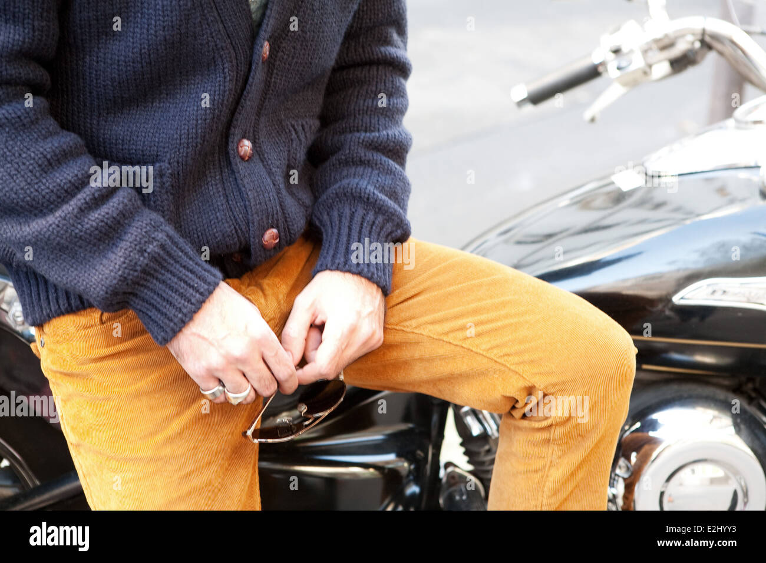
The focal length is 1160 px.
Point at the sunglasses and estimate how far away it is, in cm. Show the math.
Position in the image: (300, 413)
Opposite edges: (250, 440), (344, 385)
Span in pixels = sqrt((344 - 250)^2 + (440 - 385)^2) = 109 px
Physical span: about 12.1 cm
Depth = focal length * physical span / span in pixels = 1160 * 12.1 / 109 = 128.8 cm
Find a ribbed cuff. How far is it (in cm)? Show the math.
Position in the image: (171, 287)
Opposite edges: (154, 339), (184, 241)
Span in pixels = sqrt((184 - 154)^2 + (339 - 241)^2) = 102 px
Physical span: about 9.8 cm
Depth = focal length * physical span / span in pixels = 1160 * 9.8 / 102 = 111.5 cm
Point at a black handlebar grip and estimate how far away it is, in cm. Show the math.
Position in the image: (561, 80)
Opposite edges: (516, 102), (597, 64)
Span in pixels = sqrt((597 - 516)^2 + (102 - 64)^2) = 89 px
Physical span: about 11.7 cm
Depth = focal length * physical span / span in pixels = 1160 * 11.7 / 89 = 152.5 cm
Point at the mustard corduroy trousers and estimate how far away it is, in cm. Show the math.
Position in the image: (418, 352)
Opposite edges: (60, 407), (634, 366)
Span in pixels = sqrt((634 - 60)^2 + (407 - 366)^2) = 575 px
Physical span: about 60.5 cm
Depth = focal length * physical span / span in pixels = 1160 * 60.5 / 575 = 122.1 cm
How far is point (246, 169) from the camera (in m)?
1.188
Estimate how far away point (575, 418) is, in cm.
121.2
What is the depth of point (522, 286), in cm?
126.8
